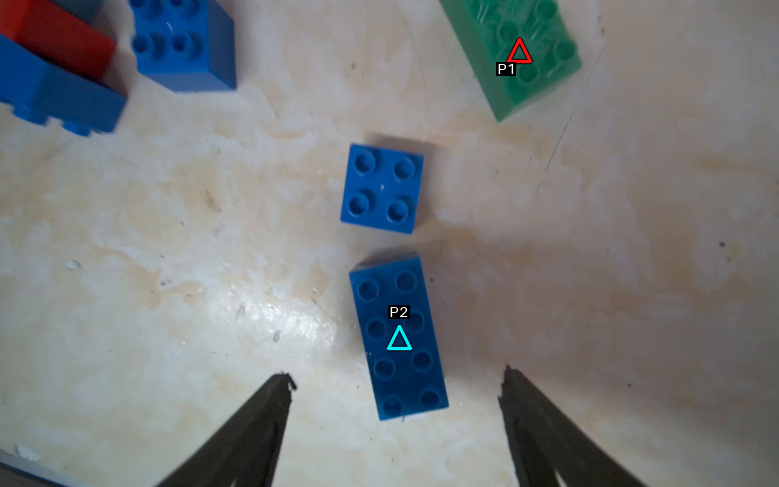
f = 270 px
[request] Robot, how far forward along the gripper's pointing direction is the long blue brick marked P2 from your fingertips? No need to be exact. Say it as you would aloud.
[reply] One inch
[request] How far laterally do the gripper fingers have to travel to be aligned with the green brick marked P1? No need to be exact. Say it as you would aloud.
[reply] Right: two inches
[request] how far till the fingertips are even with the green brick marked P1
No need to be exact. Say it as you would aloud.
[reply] Three inches
